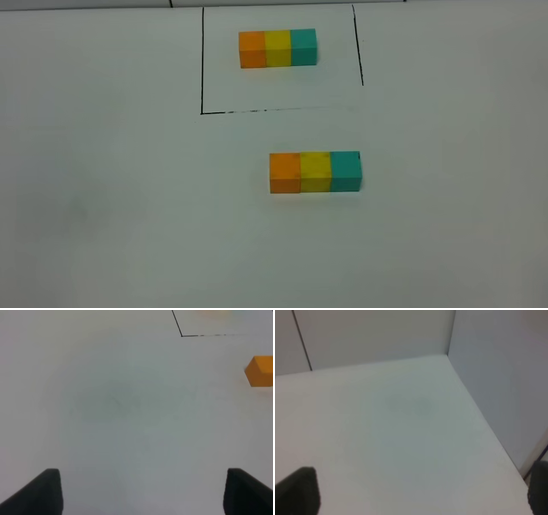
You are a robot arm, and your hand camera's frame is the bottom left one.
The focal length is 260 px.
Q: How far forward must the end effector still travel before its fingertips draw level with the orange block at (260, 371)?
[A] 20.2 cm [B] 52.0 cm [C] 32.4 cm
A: [C]
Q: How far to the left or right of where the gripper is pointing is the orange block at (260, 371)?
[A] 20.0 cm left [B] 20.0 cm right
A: [B]
